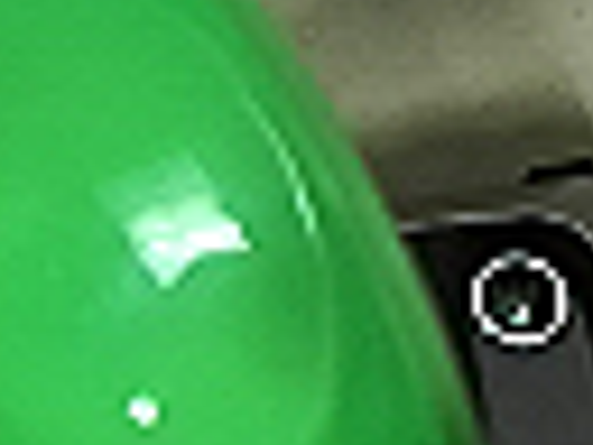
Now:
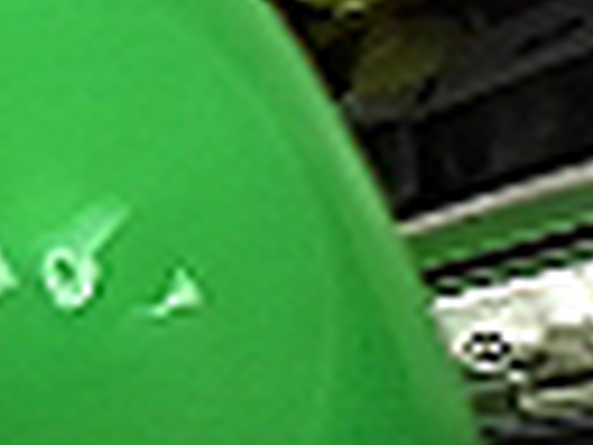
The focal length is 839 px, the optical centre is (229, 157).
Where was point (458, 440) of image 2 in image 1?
on the gripper
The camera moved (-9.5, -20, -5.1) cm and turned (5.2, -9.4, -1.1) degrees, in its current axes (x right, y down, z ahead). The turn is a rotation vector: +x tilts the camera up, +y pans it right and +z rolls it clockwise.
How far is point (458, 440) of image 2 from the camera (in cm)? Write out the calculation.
Match in image 1: it moves with the camera, so can't triangulate
Depth by eye ≈ 8.2 cm
